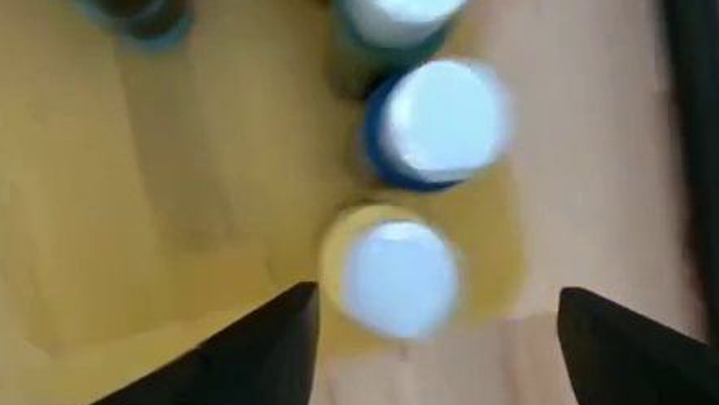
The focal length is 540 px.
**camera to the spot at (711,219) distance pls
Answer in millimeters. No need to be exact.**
~226 mm

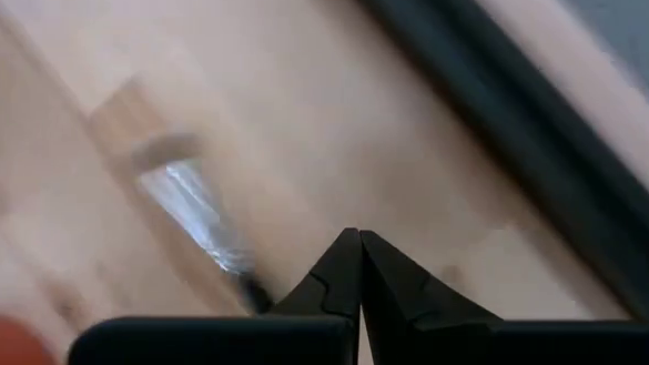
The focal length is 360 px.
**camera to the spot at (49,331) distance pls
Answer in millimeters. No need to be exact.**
~130 mm

